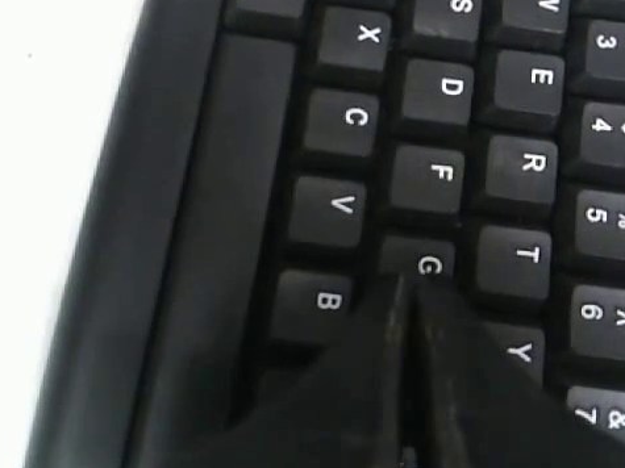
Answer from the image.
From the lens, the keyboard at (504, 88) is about 0.13 metres away.
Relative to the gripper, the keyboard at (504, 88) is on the right.
